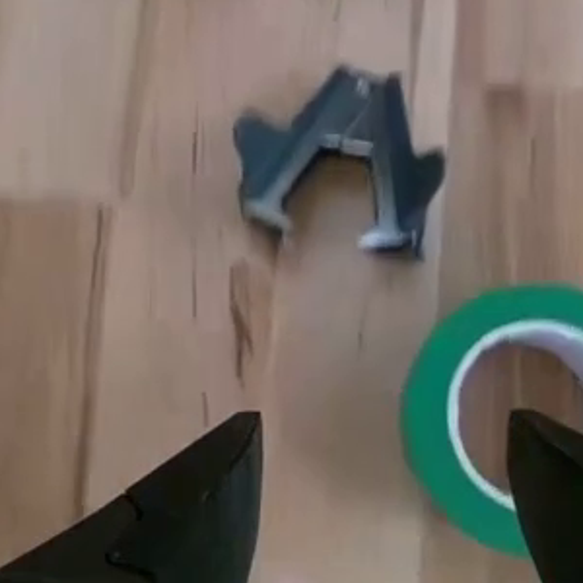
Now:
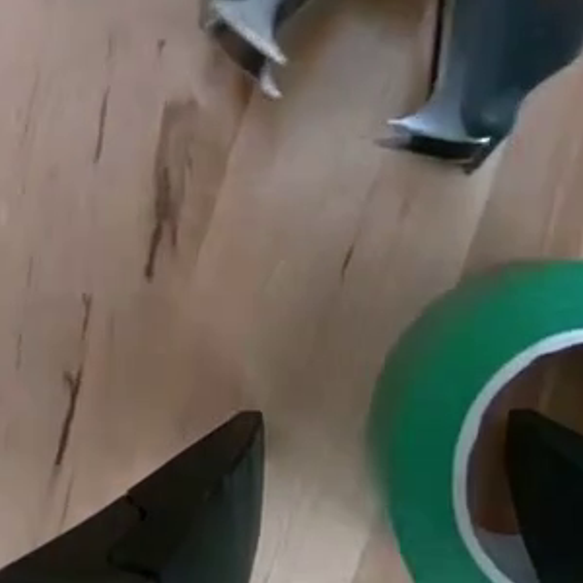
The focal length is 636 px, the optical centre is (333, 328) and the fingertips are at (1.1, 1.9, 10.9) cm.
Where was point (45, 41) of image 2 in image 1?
[154, 253]
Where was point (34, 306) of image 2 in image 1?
[172, 414]
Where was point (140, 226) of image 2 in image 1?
[229, 348]
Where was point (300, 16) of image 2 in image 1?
[295, 200]
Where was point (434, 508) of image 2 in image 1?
[444, 460]
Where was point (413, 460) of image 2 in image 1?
[426, 434]
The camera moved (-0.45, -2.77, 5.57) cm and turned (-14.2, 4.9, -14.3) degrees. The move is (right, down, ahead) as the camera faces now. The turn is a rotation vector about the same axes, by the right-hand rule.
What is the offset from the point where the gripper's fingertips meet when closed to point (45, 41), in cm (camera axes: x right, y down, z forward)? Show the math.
Same point in image 1: (154, 253)
Lens distortion: small
With the camera's turn undone = (154, 253) rotated by (14.2, -4.9, 14.3) degrees = (126, 27)
Parallax in x = 126 − 45 = 81 px
Pixels from centre = 126 − 333 = -207 px
Depth = (focal length × move right − pixels from centre × move ahead) ÷ parallax = (636 × (-0.45) − (-207) × 5.57) ÷ 81 = (-286.2 − (-1152.99)) ÷ 81 = 866.79 ÷ 81 = 10.7 cm
Right of the camera = (x − centre x) × depth ÷ focal length = (45 − 333) × 10.7 ÷ 636 = -4.8 cm
Down from the camera = (y − centre y) × depth ÷ focal length = (41 − 328) × 10.7 ÷ 636 = -4.8 cm
From the fingertips = (right, down, depth) − fingertips = (-4.8, -4.8, 10.7) − (1.1, 1.9, 10.9) = (-5.9, -6.7, -0.2) cm
Between the fingers? no
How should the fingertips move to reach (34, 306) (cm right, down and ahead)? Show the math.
Same point in image 1: (172, 414)
Lens distortion: small
With the camera's turn undone = (172, 414) rotated by (14.2, -4.9, 14.3) degrees = (115, 206)
Parallax in y = 206 − 306 = -100 px
Pixels from centre = 206 − 328 = -122 px
Depth = (focal length × move down − pixels from centre × move ahead) ÷ parallax = (636 × (-2.77) − (-122) × 5.57) ÷ (-100) = (-1761.72 − (-679.54)) ÷ (-100) = -1082.18 ÷ (-100) = 10.8 cm
Right of the camera = (x − centre x) × depth ÷ focal length = (34 − 333) × 10.8 ÷ 636 = -5.1 cm
Down from the camera = (y − centre y) × depth ÷ focal length = (306 − 328) × 10.8 ÷ 636 = -0.4 cm
From the fingertips = (right, down, depth) − fingertips = (-5.1, -0.4, 10.8) − (1.1, 1.9, 10.9) = (-6.2, -2.3, -0.1) cm
Between the fingers? no
